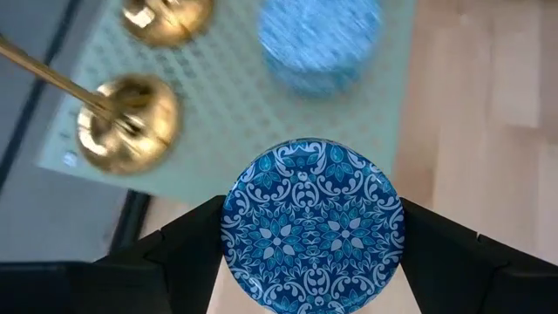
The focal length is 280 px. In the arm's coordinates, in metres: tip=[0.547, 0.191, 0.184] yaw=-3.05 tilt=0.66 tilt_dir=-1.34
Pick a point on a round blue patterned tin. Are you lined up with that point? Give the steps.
Round blue patterned tin: at (311, 231)
Where the gripper would land, going straight down: (307, 209)
Error right in the image ≈ 0.001 m
Error up in the image ≈ -0.009 m
Image right, in the arm's axes = (cos(yaw), sin(yaw)) = (cos(-3.05), sin(-3.05)) = (-0.996, -0.091)
Image up, in the arm's axes = (-sin(yaw), cos(yaw)) = (0.091, -0.996)
Move = error right × image right + error up × image up = 0.001 × (-0.996, -0.091) + (-0.009) × (0.091, -0.996) = (-0.002, 0.009) m
Target = tip + move = (0.547, 0.191) + (-0.002, 0.009) = (0.545, 0.200) m
Distance to move = √((-0.002)² + 0.009²) = 0.009 m
Lined up (within 0.02 m)? 0.009 < 0.02, so yes
